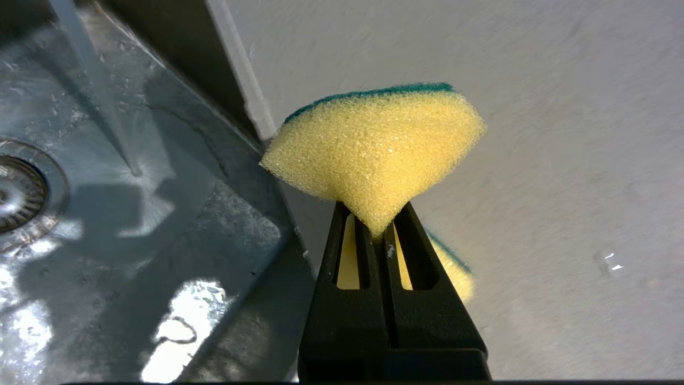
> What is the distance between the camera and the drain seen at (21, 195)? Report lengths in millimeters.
Roughly 336 millimeters.
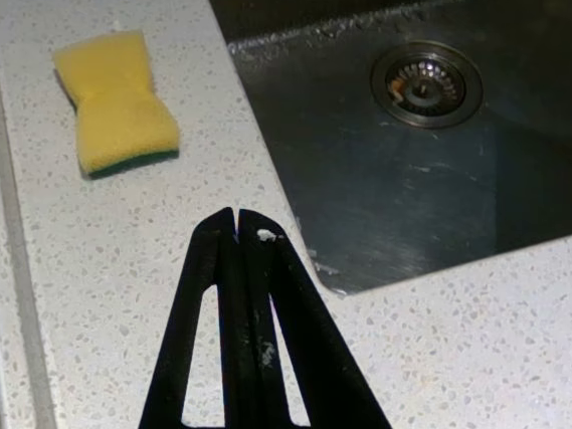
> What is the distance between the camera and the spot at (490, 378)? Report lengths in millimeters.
Roughly 343 millimeters.
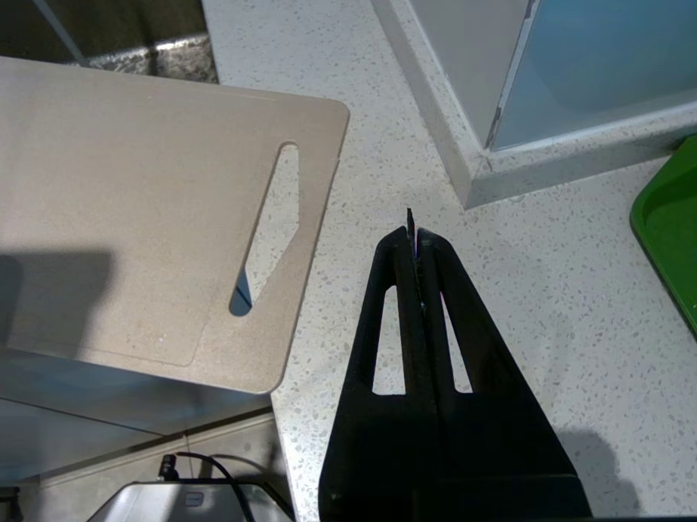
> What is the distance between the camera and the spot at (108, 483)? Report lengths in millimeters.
Roughly 1265 millimeters.
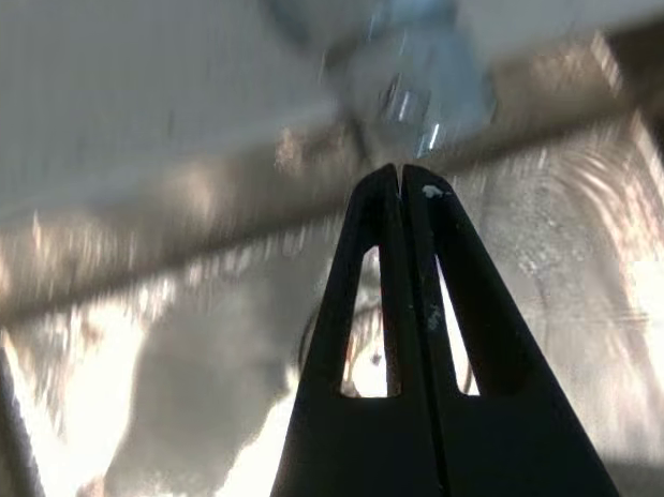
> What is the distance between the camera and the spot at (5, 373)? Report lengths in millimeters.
Roughly 434 millimeters.
